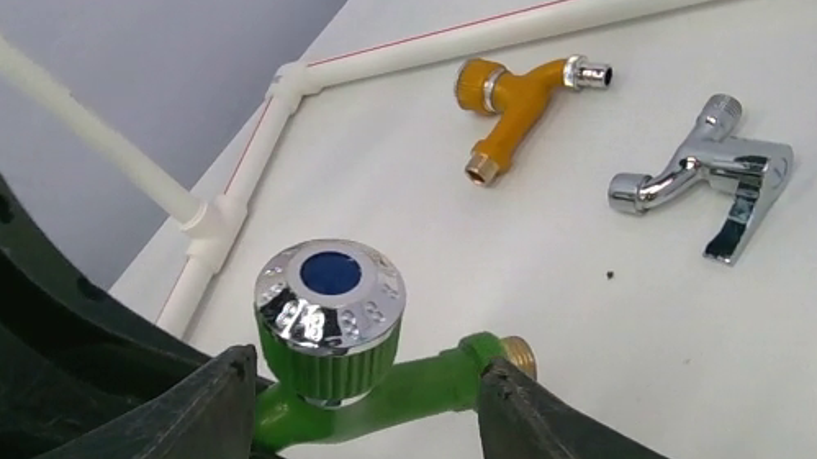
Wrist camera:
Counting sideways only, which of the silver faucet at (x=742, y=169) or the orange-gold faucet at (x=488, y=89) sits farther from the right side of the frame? the orange-gold faucet
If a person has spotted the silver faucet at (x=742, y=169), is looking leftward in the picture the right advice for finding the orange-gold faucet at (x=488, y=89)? yes
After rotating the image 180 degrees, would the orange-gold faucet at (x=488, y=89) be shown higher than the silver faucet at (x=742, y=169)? no
